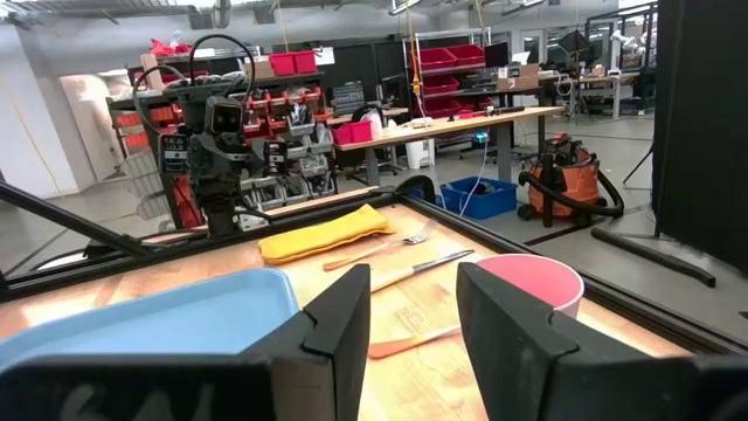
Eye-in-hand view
Q: To drag the pink cup at (535,274) toward the middle of the image, which side of it do you hold, right or left?
A: left
Q: With depth measured from the camera, does `depth(the pink cup at (535,274)) > depth(the knife at (390,278))` hold?
A: no
Q: Suppose the robot wants the pink cup at (535,274) to leave its view as fast as possible. Should it rotate the camera right or left?
A: left
